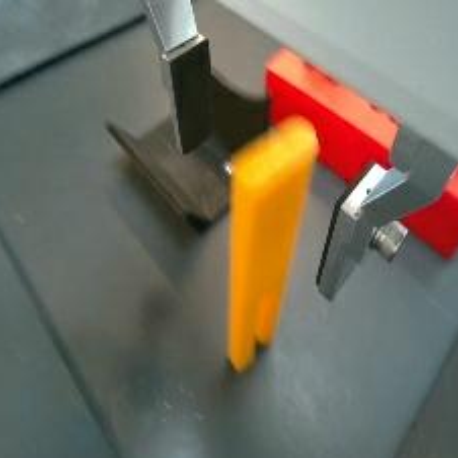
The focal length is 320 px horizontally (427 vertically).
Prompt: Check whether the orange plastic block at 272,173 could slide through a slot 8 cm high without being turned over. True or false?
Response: false

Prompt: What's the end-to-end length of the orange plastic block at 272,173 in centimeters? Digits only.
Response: 21.9

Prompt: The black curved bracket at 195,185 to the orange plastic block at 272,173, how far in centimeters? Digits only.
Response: 20.2

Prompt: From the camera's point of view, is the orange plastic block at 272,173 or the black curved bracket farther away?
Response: black curved bracket

